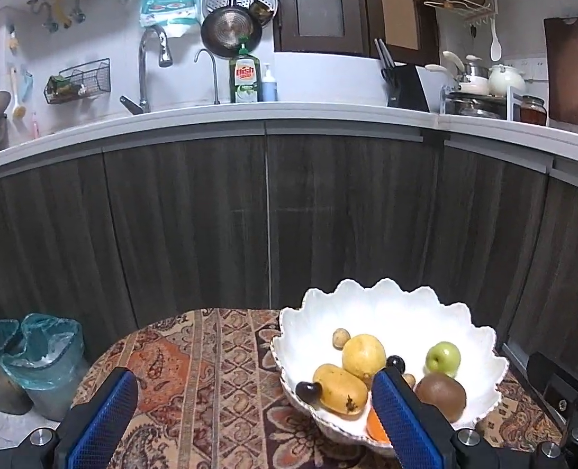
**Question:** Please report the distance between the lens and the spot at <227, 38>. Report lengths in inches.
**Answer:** 41.9 in.

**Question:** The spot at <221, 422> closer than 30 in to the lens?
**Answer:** Yes.

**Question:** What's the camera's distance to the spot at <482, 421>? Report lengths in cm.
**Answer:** 28.8 cm.

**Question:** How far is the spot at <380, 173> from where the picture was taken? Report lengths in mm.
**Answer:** 787 mm.

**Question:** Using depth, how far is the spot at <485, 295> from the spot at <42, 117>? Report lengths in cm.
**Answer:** 171.6 cm.

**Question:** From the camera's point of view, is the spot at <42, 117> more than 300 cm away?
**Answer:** No.

